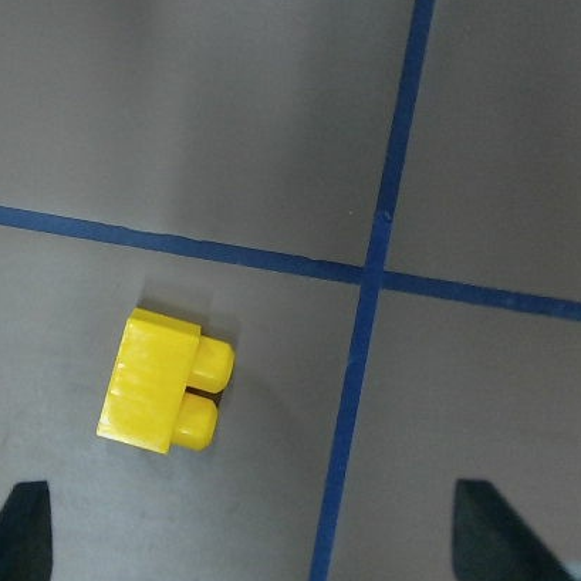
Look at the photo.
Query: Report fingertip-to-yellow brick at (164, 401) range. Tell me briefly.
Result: Around 16.9 centimeters to the yellow brick at (164, 401).
